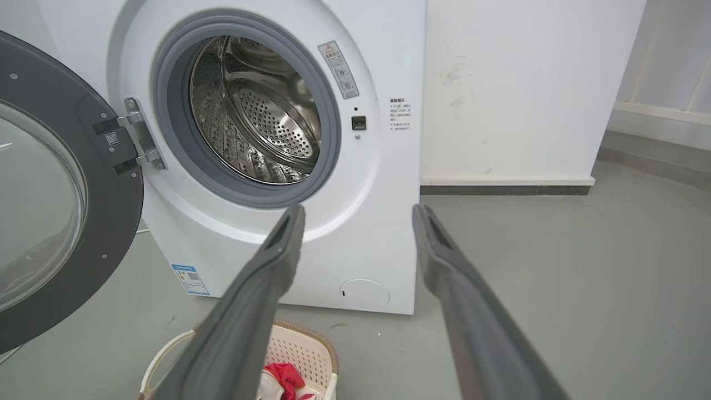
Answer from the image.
1. How far is the point at (380, 294) from where the picture was taken, in inches?
24.3
2. How far is the point at (580, 126) from where the picture was taken, in inches?
35.5
3. How far is the point at (436, 368) from where the picture was taken, in inches?
22.3
4. How far is the point at (428, 173) from where the picture was taken, in inches?
41.7
5. How far is the point at (626, 318) from where the picture was taken, in inches?
23.9
